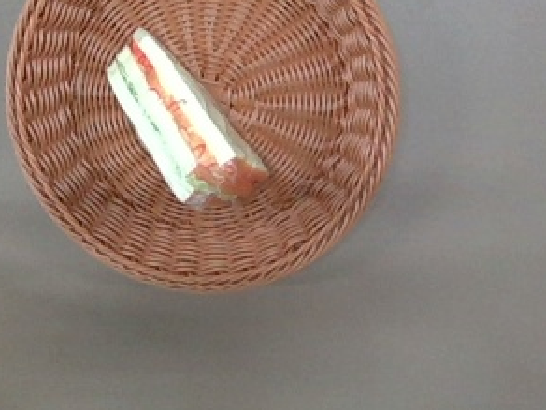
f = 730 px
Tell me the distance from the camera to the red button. Not in view
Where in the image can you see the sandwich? [186, 120]
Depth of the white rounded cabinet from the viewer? No white rounded cabinet in view
